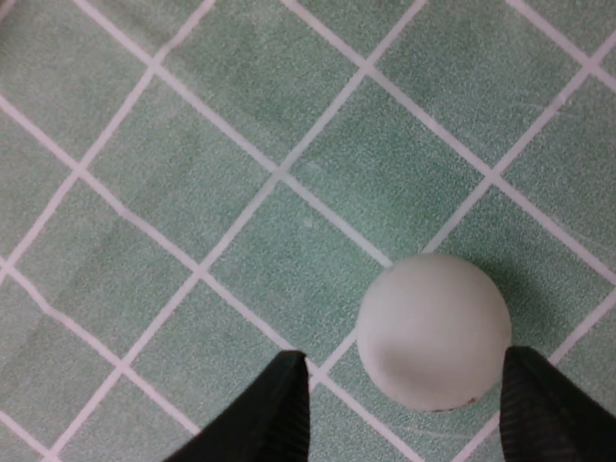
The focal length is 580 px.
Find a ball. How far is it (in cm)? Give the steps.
Location: (435, 318)
Endpoints: (433, 253), (433, 410)
Size in pixels = 410 - 253 = 157 px
Physical size ≈ 4.1 cm
Depth = focal length × physical size / size in pixels = 580 × 4.1 / 157 = 15.1 cm
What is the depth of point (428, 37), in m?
0.17
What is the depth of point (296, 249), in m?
0.18
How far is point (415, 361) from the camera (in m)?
0.15
